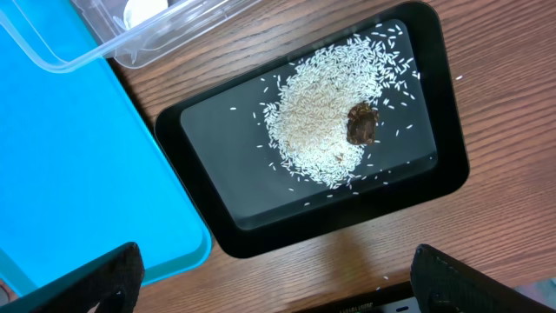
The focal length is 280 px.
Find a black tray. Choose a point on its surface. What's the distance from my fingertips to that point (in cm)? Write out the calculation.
Where the fingertips would meet: at (275, 259), depth ≈ 9.5 cm
Black tray: at (257, 216), depth ≈ 34.8 cm
Ahead = object depth − fingertip depth = 34.8 − 9.5 = 25.3 cm
Right of the fingertips ≈ -2.2 cm
Down from the fingertips ≈ 4.0 cm
Straight-line distance = √(ahead² + right² + down²) = √(25.3² + (-2.2)² + 4.0²) = 25.7 cm
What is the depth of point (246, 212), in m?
0.35
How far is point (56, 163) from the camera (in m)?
0.33
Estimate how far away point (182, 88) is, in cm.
29.7
